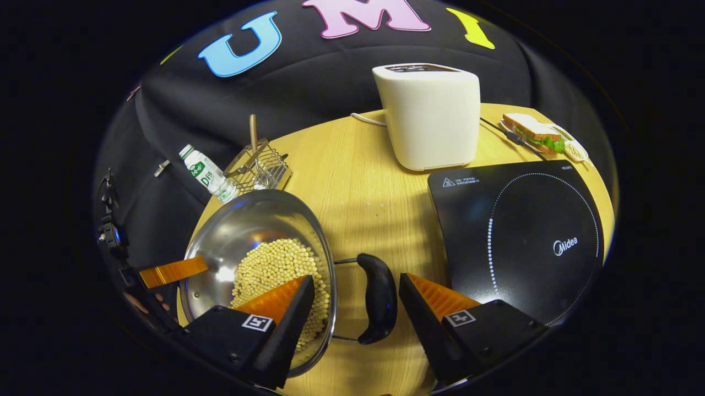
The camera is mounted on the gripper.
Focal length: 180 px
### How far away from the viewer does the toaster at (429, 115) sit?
The camera is 16.5 centimeters from the toaster at (429, 115).

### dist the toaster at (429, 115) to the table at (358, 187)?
It comes to 15.6 centimeters.

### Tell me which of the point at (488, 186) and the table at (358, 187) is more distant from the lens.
The table at (358, 187), it's more distant.

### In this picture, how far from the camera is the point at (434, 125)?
Estimated at 17.4 centimeters.

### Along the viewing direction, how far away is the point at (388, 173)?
Looks like 26.9 centimeters.

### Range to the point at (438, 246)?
About 17.4 centimeters from the camera.

